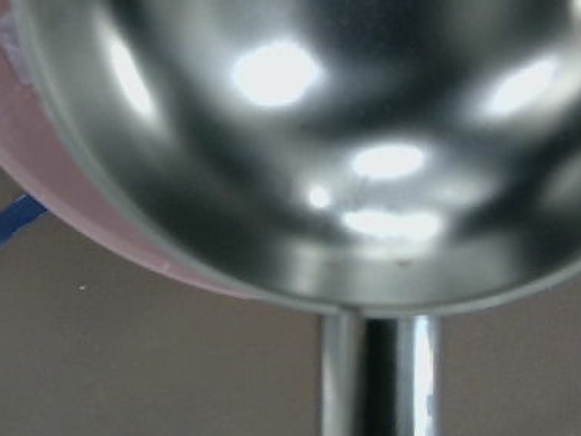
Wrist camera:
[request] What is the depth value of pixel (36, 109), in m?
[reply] Approximately 0.177 meters.
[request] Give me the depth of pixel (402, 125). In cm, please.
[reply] Approximately 11.8 centimeters.
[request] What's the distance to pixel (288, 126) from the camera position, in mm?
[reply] Approximately 117 millimeters.
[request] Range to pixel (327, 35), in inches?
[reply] Approximately 4.7 inches.
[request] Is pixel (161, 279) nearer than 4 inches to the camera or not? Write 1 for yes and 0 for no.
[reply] 0
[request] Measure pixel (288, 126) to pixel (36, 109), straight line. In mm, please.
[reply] Approximately 88 millimeters.
